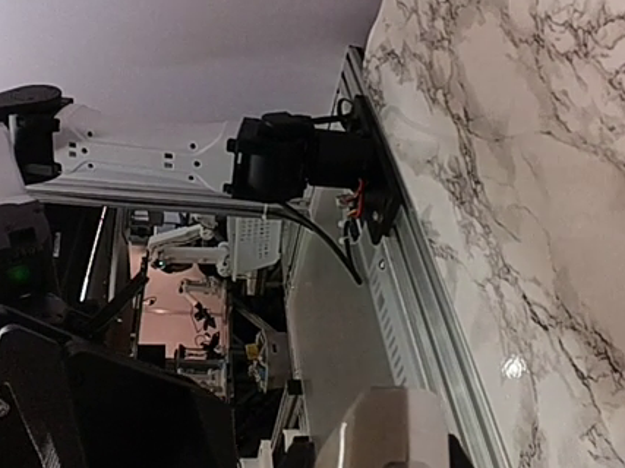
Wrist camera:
[request] Depth of the surface at (337,404) from the viewer? [mm] Tell me briefly.
[reply] Depth: 628 mm.
[request] Estimate depth: the surface at (448,303). [mm] Tell me briefly.
[reply] 358 mm or so.
[request] Assess if the surface at (467,278) is at a larger distance from the camera than the surface at (540,123). True or false?
[reply] True
[request] Say how far the surface at (252,154) is from the surface at (540,123). [mm] Tell me briefly.
[reply] About 287 mm.
